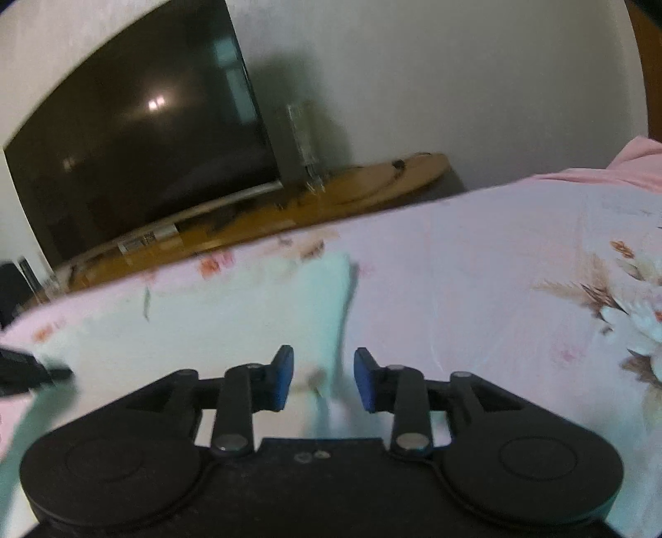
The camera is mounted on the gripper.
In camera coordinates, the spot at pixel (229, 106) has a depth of 0.734 m.
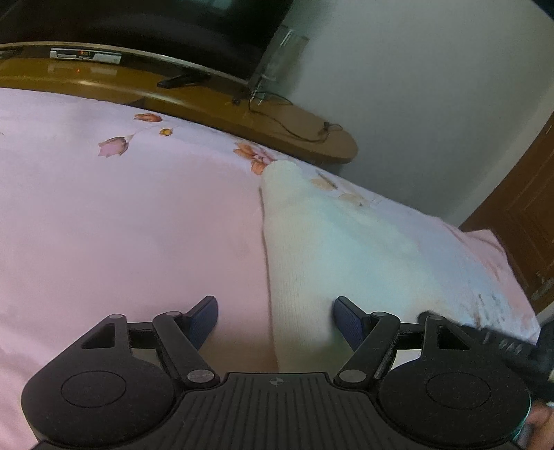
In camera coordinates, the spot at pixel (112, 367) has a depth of 0.056 m.
